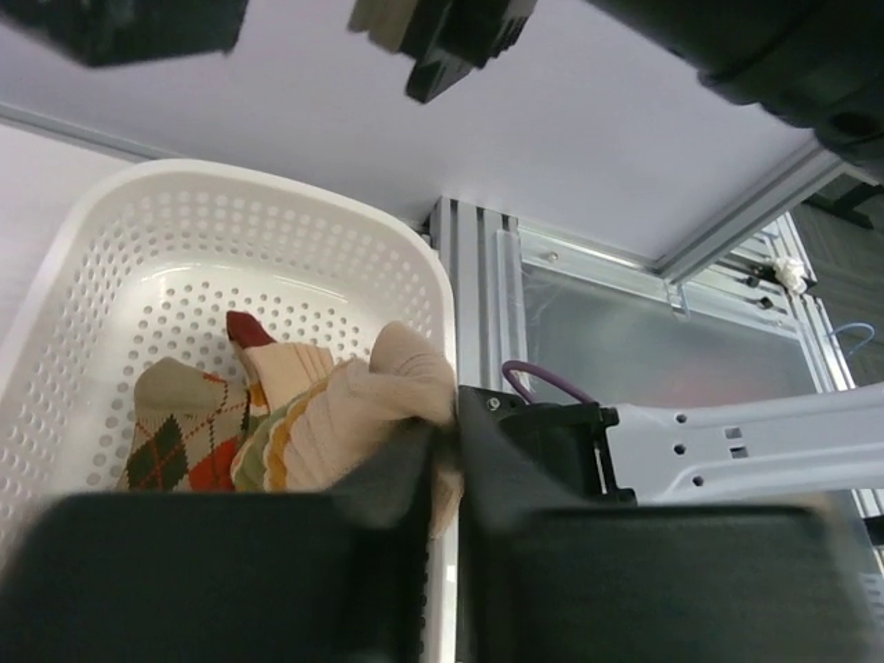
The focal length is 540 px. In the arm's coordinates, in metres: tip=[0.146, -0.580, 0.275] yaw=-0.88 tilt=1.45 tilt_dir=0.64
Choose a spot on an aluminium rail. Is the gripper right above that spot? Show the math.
Aluminium rail: pixel (477, 290)
Where the gripper would land: (443, 401)
Offset right in the picture ≈ 0.130 m
Offset up in the picture ≈ 0.245 m
Picture right, in the arm's axes = (cos(yaw), sin(yaw)) = (cos(-0.88), sin(-0.88)) = (0.637, -0.771)
Picture up, in the arm's axes = (-sin(yaw), cos(yaw)) = (0.771, 0.637)
Move = offset right × picture right + offset up × picture up = 0.130 × (0.637, -0.771) + 0.245 × (0.771, 0.637) = (0.272, 0.056) m
Goal = tip + move = (0.146, -0.580) + (0.272, 0.056) = (0.418, -0.524) m
Length of the move = √(0.272² + 0.056²) = 0.278 m
Lined up (within 0.02 m)? 0.278 ≥ 0.02, so no
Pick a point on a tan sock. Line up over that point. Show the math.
Tan sock: pixel (394, 394)
Where the gripper would land: (443, 401)
Offset right in the picture ≈ -0.016 m
Offset up in the picture ≈ -0.004 m
Picture right, in the arm's axes = (cos(yaw), sin(yaw)) = (cos(-0.88), sin(-0.88)) = (0.637, -0.771)
Picture up, in the arm's axes = (-sin(yaw), cos(yaw)) = (0.771, 0.637)
Move = offset right × picture right + offset up × picture up = -0.016 × (0.637, -0.771) + (-0.004) × (0.771, 0.637) = (-0.013, 0.010) m
Goal = tip + move = (0.146, -0.580) + (-0.013, 0.010) = (0.133, -0.570) m
Length of the move = √((-0.013)² + 0.010²) = 0.016 m
Already lined up (within 0.02 m)? 0.016 < 0.02, so yes
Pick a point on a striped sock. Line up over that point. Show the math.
Striped sock: pixel (282, 380)
Where the gripper would land: (443, 401)
Offset right in the picture ≈ -0.032 m
Offset up in the picture ≈ 0.099 m
Picture right, in the arm's axes = (cos(yaw), sin(yaw)) = (cos(-0.88), sin(-0.88)) = (0.637, -0.771)
Picture up, in the arm's axes = (-sin(yaw), cos(yaw)) = (0.771, 0.637)
Move = offset right × picture right + offset up × picture up = -0.032 × (0.637, -0.771) + 0.099 × (0.771, 0.637) = (0.056, 0.088) m
Goal = tip + move = (0.146, -0.580) + (0.056, 0.088) = (0.202, -0.492) m
Length of the move = √(0.056² + 0.088²) = 0.104 m
Already lined up (within 0.02 m)? 0.104 ≥ 0.02, so no
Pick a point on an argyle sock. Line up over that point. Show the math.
Argyle sock: pixel (173, 444)
Where the gripper would land: (443, 401)
Offset right in the picture ≈ -0.086 m
Offset up in the picture ≈ 0.051 m, ignoring height (the point only appears below the landing spot because of the viewpoint)
Picture right, in the arm's axes = (cos(yaw), sin(yaw)) = (cos(-0.88), sin(-0.88)) = (0.637, -0.771)
Picture up, in the arm's axes = (-sin(yaw), cos(yaw)) = (0.771, 0.637)
Move = offset right × picture right + offset up × picture up = -0.086 × (0.637, -0.771) + 0.051 × (0.771, 0.637) = (-0.015, 0.099) m
Goal = tip + move = (0.146, -0.580) + (-0.015, 0.099) = (0.131, -0.481) m
Length of the move = √((-0.015)² + 0.099²) = 0.100 m
Already lined up (within 0.02 m)? 0.100 ≥ 0.02, so no
